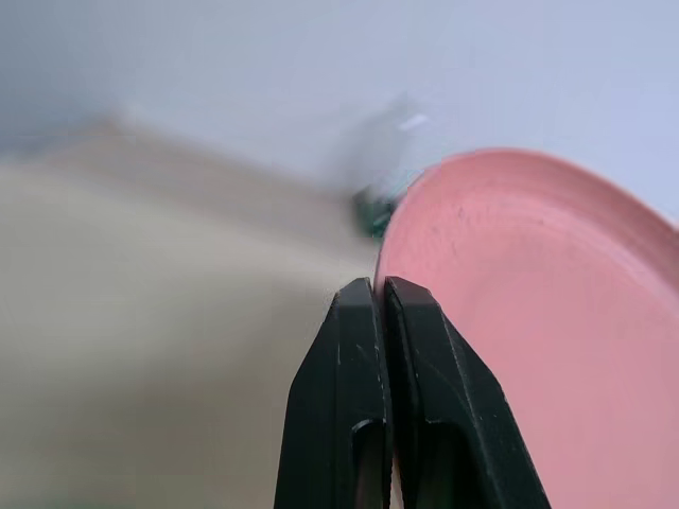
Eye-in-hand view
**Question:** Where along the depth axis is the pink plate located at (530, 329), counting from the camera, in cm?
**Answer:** Somewhere near 15.3 cm.

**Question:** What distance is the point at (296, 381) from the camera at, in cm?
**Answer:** About 6.6 cm.

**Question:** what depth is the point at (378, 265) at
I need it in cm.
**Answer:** Close to 10.6 cm.

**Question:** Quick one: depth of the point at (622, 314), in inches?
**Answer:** Somewhere near 7.1 in.

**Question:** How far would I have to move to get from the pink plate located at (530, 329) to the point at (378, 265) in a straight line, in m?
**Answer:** Around 0.081 m, point to point.

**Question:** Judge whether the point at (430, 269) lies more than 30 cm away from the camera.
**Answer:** nope

